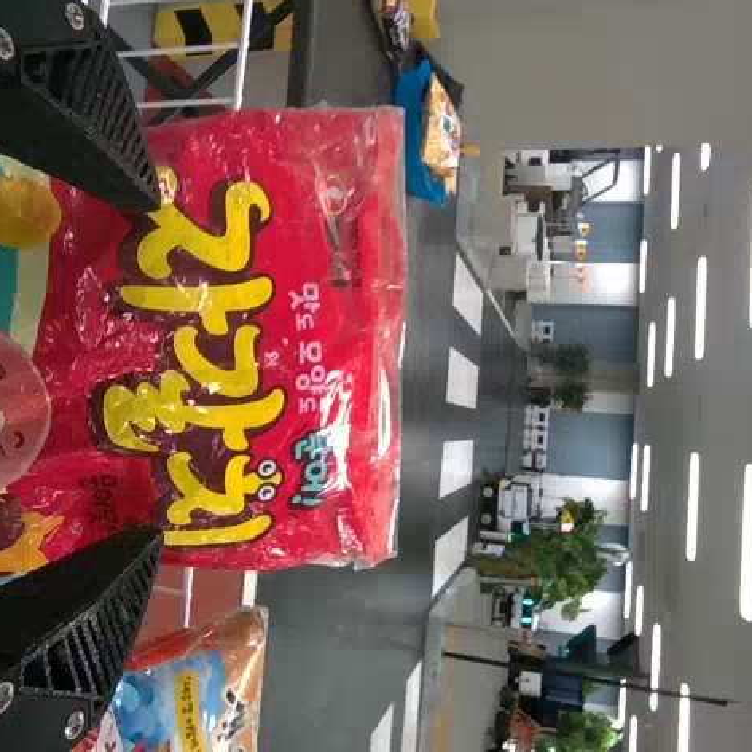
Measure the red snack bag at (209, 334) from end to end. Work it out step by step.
Actual span ≈ 14.4 cm
Opposite edges: (201, 564), (217, 116)
Span in pixels = √((217 - 201)² + (564 - 116)²) = 448 px
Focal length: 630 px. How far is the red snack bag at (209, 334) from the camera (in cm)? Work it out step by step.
Distance = focal length · actual span / span in pixels = 630 · 14.4 / 448 = 20.2 cm
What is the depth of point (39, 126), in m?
0.120
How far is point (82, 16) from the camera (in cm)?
11.7
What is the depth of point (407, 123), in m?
1.396
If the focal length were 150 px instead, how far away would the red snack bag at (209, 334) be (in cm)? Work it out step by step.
Distance = focal length · actual span / span in pixels = 150 · 14.4 / 448 = 4.8 cm
